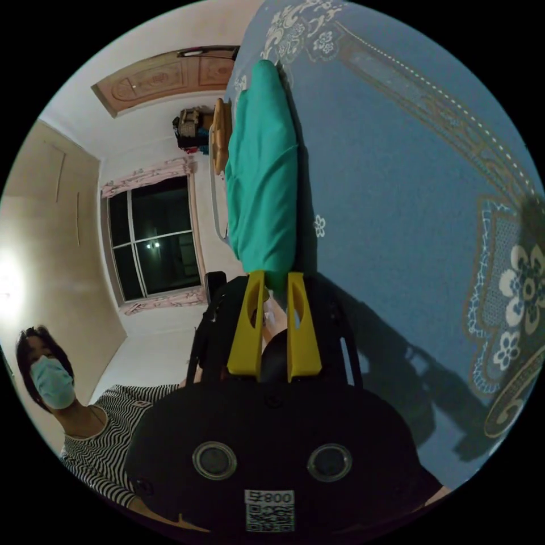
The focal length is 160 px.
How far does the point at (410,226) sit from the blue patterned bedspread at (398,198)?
Approx. 25 millimeters.
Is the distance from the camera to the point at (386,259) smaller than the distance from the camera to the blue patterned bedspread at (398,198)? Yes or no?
No.
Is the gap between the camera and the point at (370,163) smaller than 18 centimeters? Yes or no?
Yes.
